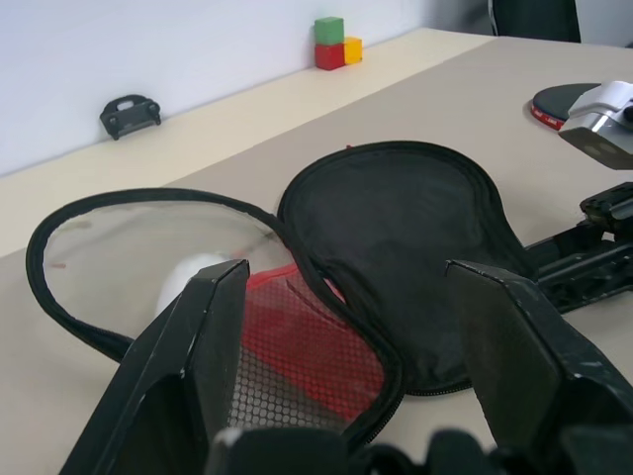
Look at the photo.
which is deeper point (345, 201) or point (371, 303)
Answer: point (345, 201)
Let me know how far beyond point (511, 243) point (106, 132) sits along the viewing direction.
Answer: 11.6 inches
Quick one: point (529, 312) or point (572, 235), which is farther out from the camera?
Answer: point (572, 235)
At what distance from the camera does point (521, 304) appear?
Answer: 2.8 inches
